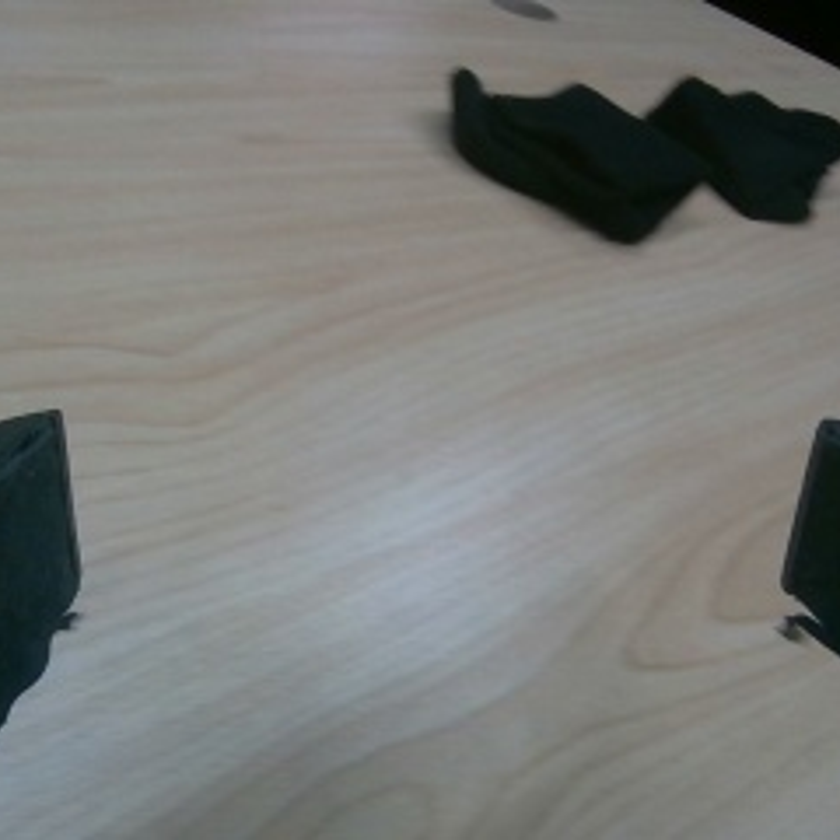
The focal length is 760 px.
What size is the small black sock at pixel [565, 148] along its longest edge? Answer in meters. 0.100 meters.
